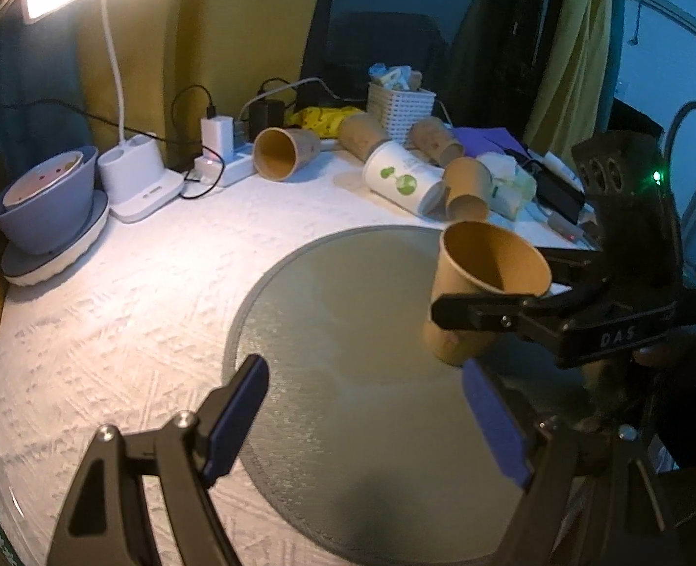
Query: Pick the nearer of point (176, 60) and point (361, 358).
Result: point (361, 358)
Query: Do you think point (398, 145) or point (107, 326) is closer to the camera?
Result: point (107, 326)
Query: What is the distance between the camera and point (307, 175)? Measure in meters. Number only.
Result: 0.404
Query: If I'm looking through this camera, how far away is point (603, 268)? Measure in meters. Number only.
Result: 0.139
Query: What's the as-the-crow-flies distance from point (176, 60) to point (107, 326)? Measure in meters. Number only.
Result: 0.341
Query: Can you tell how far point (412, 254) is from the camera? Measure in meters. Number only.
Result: 0.290
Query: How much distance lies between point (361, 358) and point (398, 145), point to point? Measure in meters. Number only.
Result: 0.270
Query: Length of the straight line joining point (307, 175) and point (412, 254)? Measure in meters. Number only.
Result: 0.207
